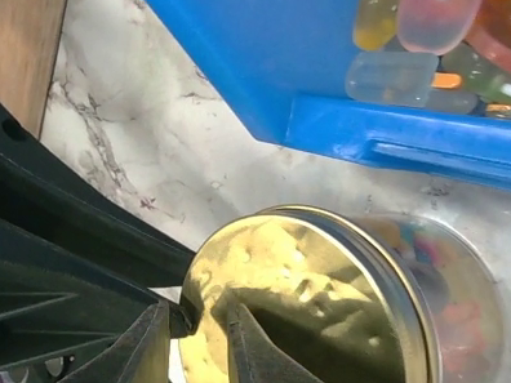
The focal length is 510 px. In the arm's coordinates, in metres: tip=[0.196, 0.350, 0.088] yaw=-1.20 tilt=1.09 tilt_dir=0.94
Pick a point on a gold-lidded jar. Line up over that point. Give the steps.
Gold-lidded jar: pixel (378, 301)
Going straight down, the gripper lands at: (218, 313)
Gap right in the image ≈ 0.053 m
Gap up in the image ≈ 0.008 m
Image right, in the arm's axes = (cos(yaw), sin(yaw)) = (cos(-1.20), sin(-1.20)) = (0.362, -0.932)
Image up, in the arm's axes = (-sin(yaw), cos(yaw)) = (0.932, 0.362)
Move = gap right × image right + gap up × image up = 0.053 × (0.362, -0.932) + 0.008 × (0.932, 0.362) = (0.027, -0.046) m
New position = tip + move = (0.196, 0.350) + (0.027, -0.046) = (0.223, 0.304) m
Distance to move = √(0.027² + (-0.046)²) = 0.053 m
Already lined up (within 0.02 m)? 0.053 ≥ 0.02, so no
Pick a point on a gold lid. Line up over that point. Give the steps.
Gold lid: pixel (327, 298)
Going straight down, the gripper lands at: (218, 313)
Gap right in the image ≈ 0.038 m
Gap up in the image ≈ 0.008 m
Image right, in the arm's axes = (cos(yaw), sin(yaw)) = (cos(-1.20), sin(-1.20)) = (0.362, -0.932)
Image up, in the arm's axes = (-sin(yaw), cos(yaw)) = (0.932, 0.362)
Move = gap right × image right + gap up × image up = 0.038 × (0.362, -0.932) + 0.008 × (0.932, 0.362) = (0.021, -0.033) m
New position = tip + move = (0.196, 0.350) + (0.021, -0.033) = (0.217, 0.317) m
Distance to move = √(0.021² + (-0.033)²) = 0.039 m
Already lined up (within 0.02 m)? 0.039 ≥ 0.02, so no
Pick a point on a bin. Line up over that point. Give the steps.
Bin: pixel (258, 8)
Going straight down, the gripper lands at: (218, 313)
Gap right in the image ≈ 0.027 m
Gap up in the image ≈ 0.081 m
Image right, in the arm's axes = (cos(yaw), sin(yaw)) = (cos(-1.20), sin(-1.20)) = (0.362, -0.932)
Image up, in the arm's axes = (-sin(yaw), cos(yaw)) = (0.932, 0.362)
Move = gap right × image right + gap up × image up = 0.027 × (0.362, -0.932) + 0.081 × (0.932, 0.362) = (0.085, 0.004) m
New position = tip + move = (0.196, 0.350) + (0.085, 0.004) = (0.281, 0.354) m
Distance to move = √(0.085² + 0.004²) = 0.085 m
Already lined up (within 0.02 m)? 0.085 ≥ 0.02, so no
